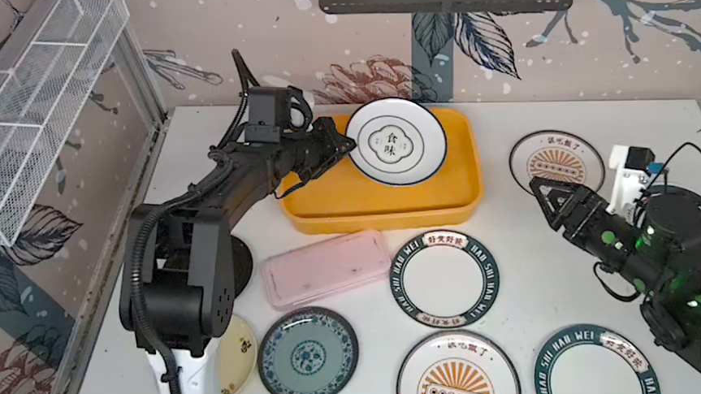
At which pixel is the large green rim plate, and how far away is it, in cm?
(598, 387), 85.6 cm
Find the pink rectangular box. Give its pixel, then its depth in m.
(347, 262), 0.979 m
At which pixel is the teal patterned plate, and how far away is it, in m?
(307, 356), 0.893 m
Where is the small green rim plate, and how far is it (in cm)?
(442, 278), 97.4 cm
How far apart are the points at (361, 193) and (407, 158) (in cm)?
10.5
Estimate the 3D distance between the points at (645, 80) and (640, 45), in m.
0.09
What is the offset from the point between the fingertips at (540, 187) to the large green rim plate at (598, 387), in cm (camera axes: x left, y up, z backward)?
-9.7, -29.3, -6.0
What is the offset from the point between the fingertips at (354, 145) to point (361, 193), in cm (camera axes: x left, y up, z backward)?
-1.4, -8.1, 3.7
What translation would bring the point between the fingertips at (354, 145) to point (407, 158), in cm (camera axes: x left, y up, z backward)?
-9.0, -2.2, -0.6
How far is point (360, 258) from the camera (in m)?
0.98
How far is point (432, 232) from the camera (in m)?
1.01
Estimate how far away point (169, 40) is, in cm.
114.3
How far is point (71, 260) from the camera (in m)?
0.97
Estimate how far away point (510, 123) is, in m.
1.21
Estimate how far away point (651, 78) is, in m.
1.22
